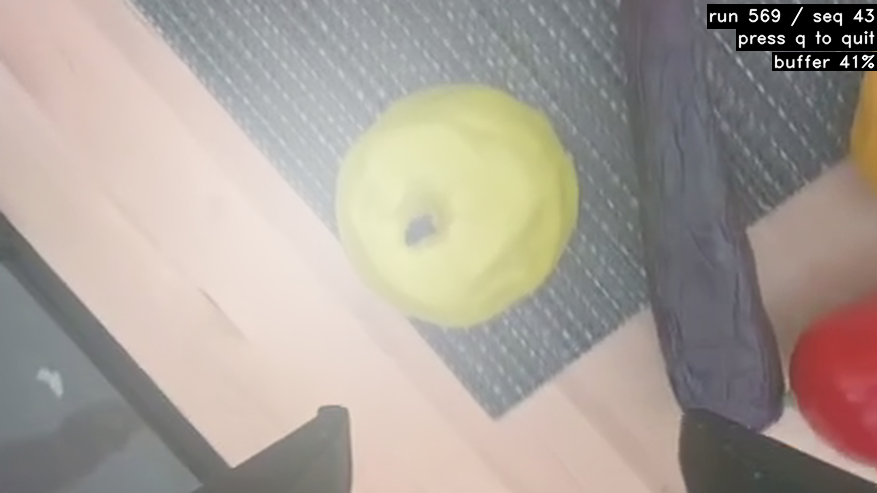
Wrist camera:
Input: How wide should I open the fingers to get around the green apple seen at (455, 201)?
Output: roughly 0.071 metres
